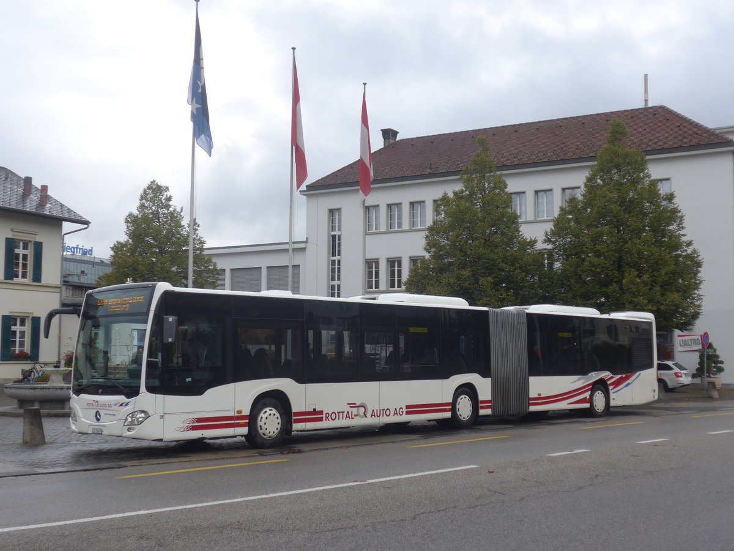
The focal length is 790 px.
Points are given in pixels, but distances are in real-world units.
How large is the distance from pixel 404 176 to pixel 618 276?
771 inches

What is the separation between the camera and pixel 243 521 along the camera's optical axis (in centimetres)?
731

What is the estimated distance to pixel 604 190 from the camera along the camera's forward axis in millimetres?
34656

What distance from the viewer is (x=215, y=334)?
13648 mm

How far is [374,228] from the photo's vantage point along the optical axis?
2023 inches

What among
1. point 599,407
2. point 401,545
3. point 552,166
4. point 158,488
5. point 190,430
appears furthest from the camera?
point 552,166

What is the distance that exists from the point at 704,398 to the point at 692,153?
48.5 ft

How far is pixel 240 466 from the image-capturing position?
11.6m

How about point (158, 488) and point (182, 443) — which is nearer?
point (158, 488)

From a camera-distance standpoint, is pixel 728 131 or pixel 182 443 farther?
pixel 728 131

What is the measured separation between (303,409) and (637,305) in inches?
851

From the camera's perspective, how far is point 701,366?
129 feet

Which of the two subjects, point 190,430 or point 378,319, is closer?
point 190,430

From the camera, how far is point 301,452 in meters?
13.5

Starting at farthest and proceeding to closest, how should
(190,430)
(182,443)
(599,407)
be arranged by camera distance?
(599,407) → (182,443) → (190,430)

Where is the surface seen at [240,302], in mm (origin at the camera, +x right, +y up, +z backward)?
(-2254, -486, -14133)

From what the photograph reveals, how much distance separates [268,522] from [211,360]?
257 inches

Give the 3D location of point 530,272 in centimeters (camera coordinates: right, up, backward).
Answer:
(726, 15, -3528)

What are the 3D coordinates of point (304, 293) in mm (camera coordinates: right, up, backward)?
(-4309, -1240, -54438)

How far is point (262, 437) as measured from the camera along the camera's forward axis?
14086mm

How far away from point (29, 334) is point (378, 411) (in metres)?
26.8

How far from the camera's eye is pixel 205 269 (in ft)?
132

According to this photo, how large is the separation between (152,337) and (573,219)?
2626 centimetres
